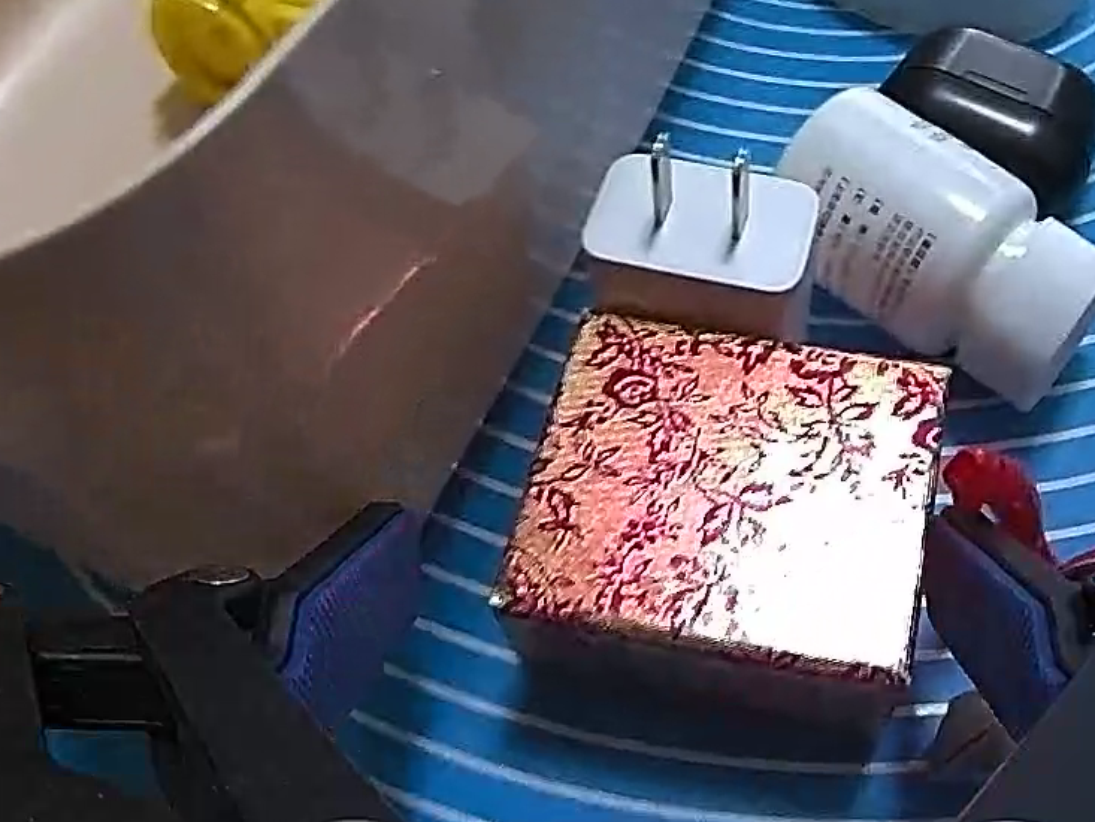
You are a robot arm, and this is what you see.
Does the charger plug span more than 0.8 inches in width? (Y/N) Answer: Y
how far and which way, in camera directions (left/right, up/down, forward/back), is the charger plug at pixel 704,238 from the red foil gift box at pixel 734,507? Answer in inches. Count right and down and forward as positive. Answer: [-0.2, -1.5, 0.8]
